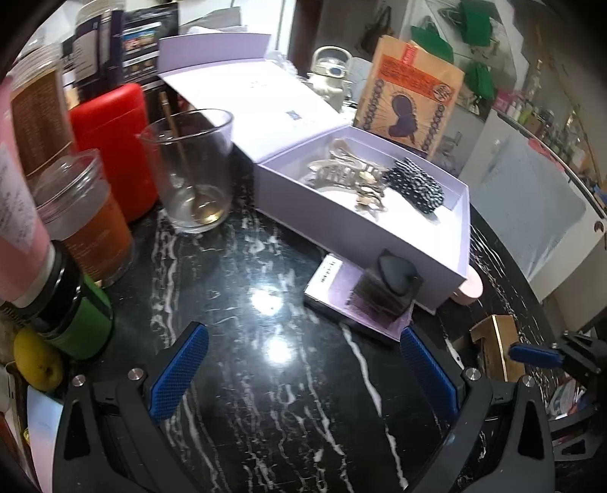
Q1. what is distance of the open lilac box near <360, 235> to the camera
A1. Its depth is about 19.8 cm.

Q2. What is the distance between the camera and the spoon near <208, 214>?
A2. It's about 21.1 cm away.

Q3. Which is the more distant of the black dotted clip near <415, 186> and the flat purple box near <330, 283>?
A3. That would be the black dotted clip.

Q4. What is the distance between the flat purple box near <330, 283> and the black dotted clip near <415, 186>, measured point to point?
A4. Just about 20.6 cm.

